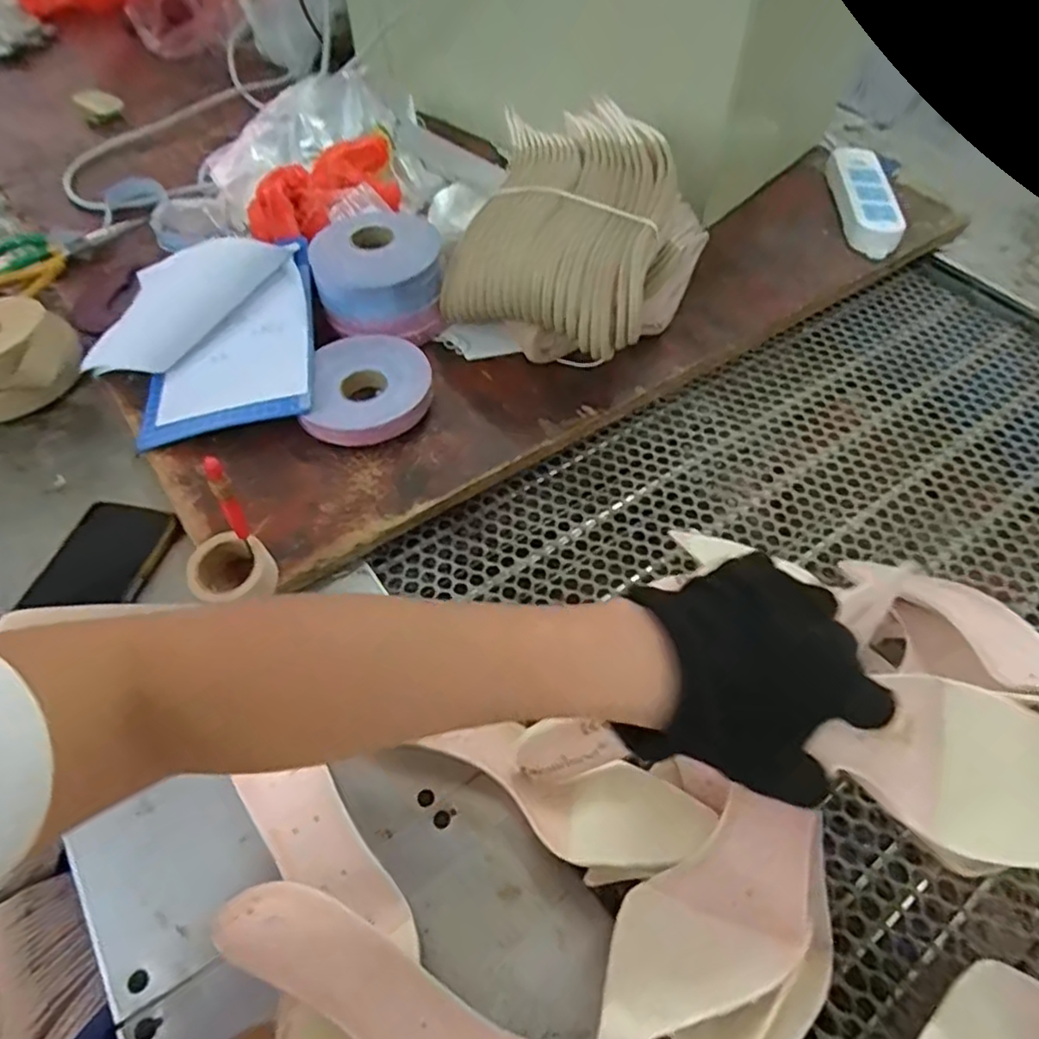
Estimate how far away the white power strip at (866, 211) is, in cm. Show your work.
Edges: (840, 147), (883, 260)
True size ≈ 13.9 cm
Size in pixels = √((883 - 840)² + (260 - 147)²) = 121 px
Focal length ≈ 680 px
Depth = focal length × true size / size in pixels = 680 × 13.9 / 121 = 78.1 cm
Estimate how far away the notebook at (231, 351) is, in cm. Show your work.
Edges: (85, 357), (314, 355)
True size ≈ 20.1 cm
Size in pixels = √((314 - 85)² + (357 - 355)²) = 229 px
Depth = focal length × true size / size in pixels = 680 × 20.1 / 229 = 59.7 cm
